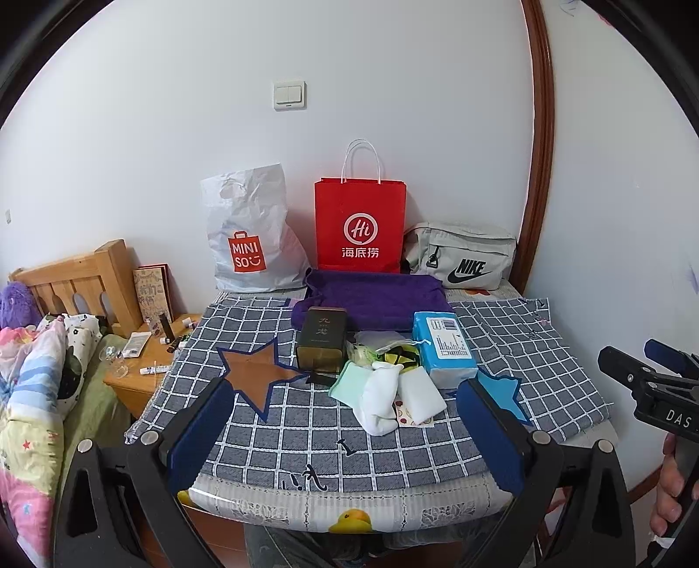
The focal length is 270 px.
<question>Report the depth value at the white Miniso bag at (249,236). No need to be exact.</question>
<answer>approx. 57 cm</answer>
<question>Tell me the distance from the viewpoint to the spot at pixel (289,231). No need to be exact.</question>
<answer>approx. 64 cm</answer>
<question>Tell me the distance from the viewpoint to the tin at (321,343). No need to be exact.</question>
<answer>approx. 44 cm</answer>
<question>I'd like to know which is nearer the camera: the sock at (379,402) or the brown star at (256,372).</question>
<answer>the sock</answer>
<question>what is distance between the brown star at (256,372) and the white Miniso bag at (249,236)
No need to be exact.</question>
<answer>approx. 30 cm</answer>
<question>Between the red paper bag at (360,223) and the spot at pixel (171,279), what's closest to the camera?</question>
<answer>the red paper bag at (360,223)</answer>
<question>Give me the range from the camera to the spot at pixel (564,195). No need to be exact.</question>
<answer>approx. 58 cm</answer>
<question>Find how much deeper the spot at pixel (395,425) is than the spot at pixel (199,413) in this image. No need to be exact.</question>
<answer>approx. 28 cm</answer>
